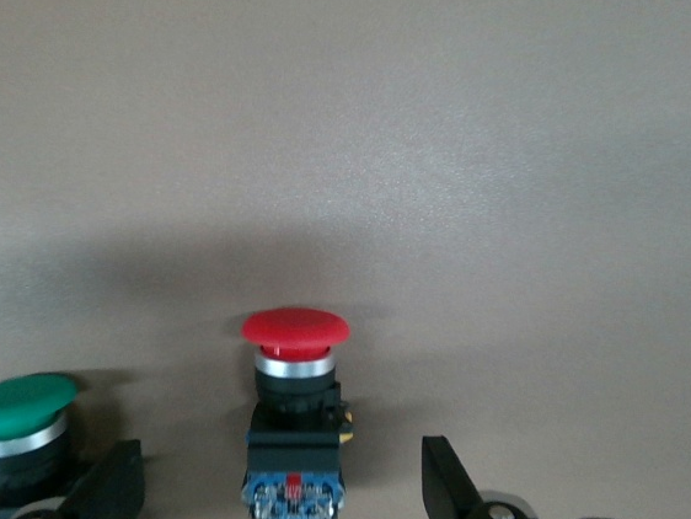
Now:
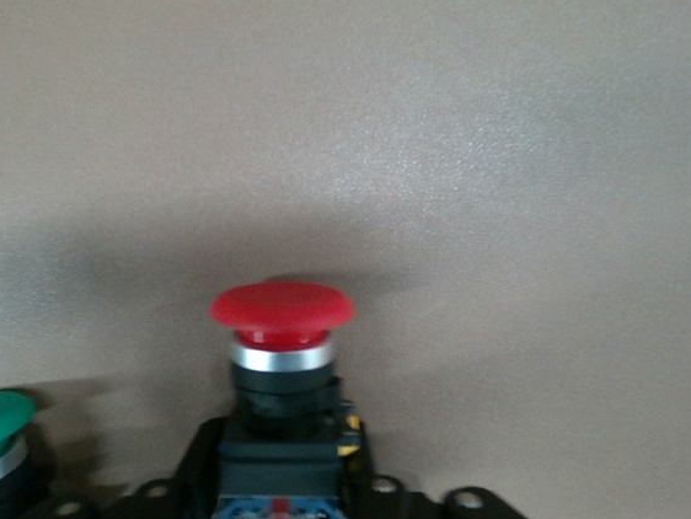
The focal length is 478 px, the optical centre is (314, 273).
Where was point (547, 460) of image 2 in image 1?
[480, 454]
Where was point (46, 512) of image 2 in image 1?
on the gripper
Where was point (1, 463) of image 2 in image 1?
[50, 430]
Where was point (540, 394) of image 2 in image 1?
[476, 401]
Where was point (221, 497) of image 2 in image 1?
moved
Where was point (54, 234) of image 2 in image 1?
[101, 252]
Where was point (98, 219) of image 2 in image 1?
[137, 242]
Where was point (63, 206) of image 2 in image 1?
[109, 230]
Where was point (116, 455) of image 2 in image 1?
[136, 432]
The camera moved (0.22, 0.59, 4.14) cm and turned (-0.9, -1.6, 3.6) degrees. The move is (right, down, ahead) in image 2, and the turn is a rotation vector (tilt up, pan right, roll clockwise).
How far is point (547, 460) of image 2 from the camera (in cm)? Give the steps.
Same point in image 1: (480, 454)
Lens distortion: small
With the camera's turn undone = (480, 454) rotated by (0.9, 1.6, -3.6) degrees = (505, 436)
Shift in x = 505 - 547 = -42 px
Pixels from centre = 505 - 314 = 191 px
Depth = (focal length * move right - pixels from centre * move ahead) / shift = (478 * 0.22 - 191 * 4.14) / (-42) = (105.16 - 790.74) / (-42) = -685.58 / (-42) = 16.3 cm
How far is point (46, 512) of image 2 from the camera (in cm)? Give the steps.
Same point in image 1: it moves with the camera, so can't triangulate
Estimated depth ≈ 10.5 cm
